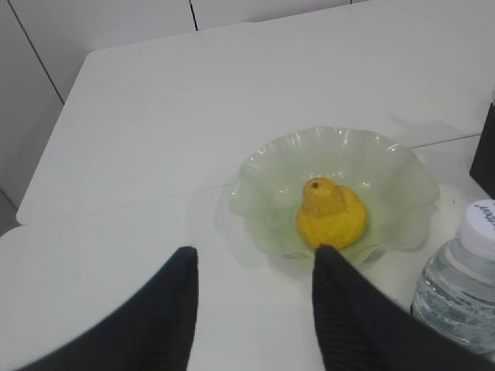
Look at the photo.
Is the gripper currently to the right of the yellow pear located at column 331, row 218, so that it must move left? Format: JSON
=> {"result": false}
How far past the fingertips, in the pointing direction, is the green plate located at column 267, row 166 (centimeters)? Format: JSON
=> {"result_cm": 35.0}
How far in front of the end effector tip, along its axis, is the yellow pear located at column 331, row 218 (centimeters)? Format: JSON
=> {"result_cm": 23.8}
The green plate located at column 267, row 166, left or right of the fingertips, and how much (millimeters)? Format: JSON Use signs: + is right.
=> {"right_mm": 20}
